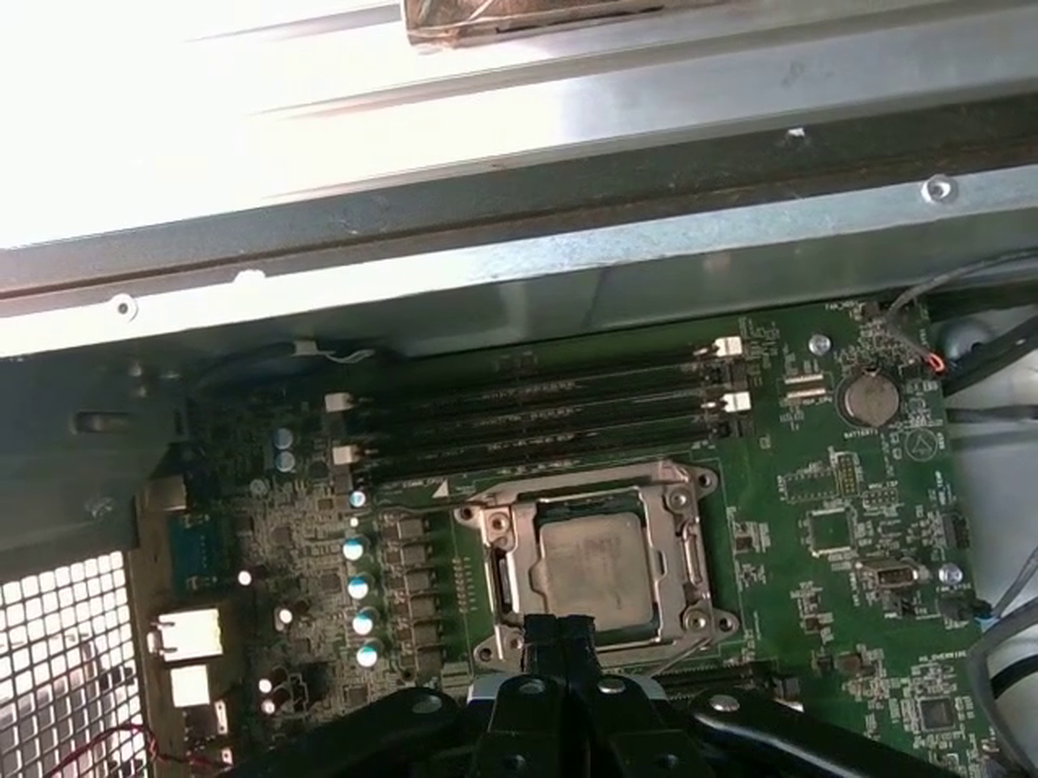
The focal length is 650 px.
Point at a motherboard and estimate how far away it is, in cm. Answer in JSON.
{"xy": [725, 487], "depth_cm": 25.0}
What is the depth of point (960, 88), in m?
0.272
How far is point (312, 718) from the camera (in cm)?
25.1
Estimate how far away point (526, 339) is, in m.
0.246
